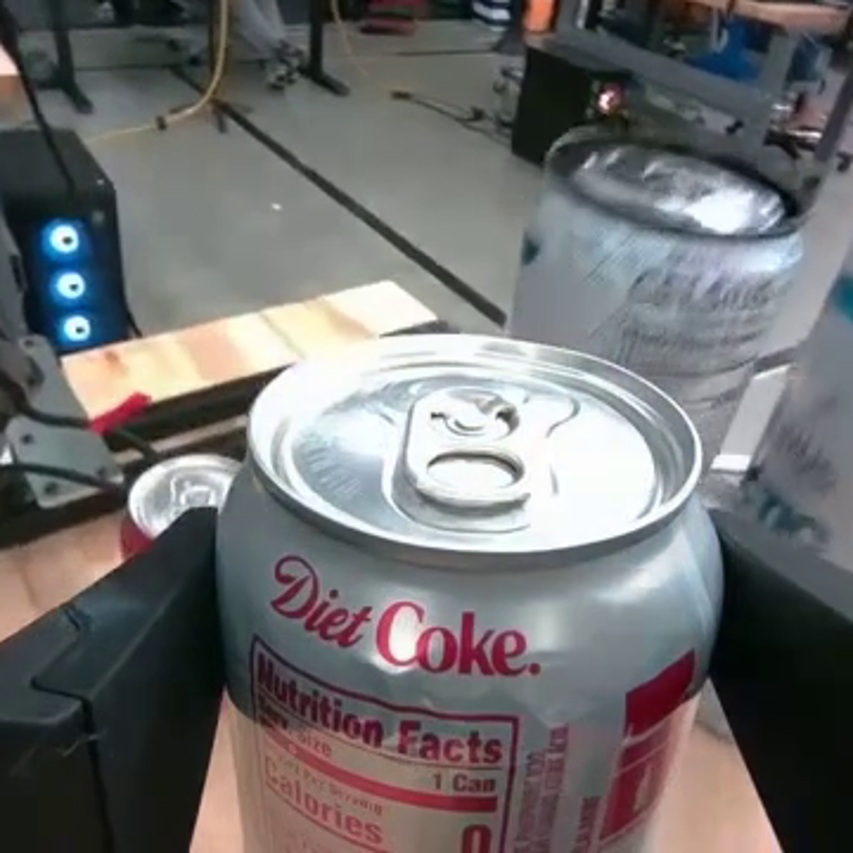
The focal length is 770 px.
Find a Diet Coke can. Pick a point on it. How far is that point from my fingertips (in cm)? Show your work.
Where the fingertips would meet: pixel (488, 548), depth ~ 10.9 cm
Diet Coke can: pixel (472, 565), depth ~ 7.3 cm
Ahead = object depth - fingertip depth = 7.3 - 10.9 = -3.6 cm
Right of the fingertips ~ -0.5 cm
Down from the fingertips ~ -0.4 cm
Straight-line distance = sqrt(ahead**2 + right**2 + down**2) = sqrt((-3.6)**2 + (-0.5)**2 + (-0.4)**2) = 3.7 cm
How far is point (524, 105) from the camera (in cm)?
329.2
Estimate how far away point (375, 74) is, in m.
4.245
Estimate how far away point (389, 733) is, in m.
0.075
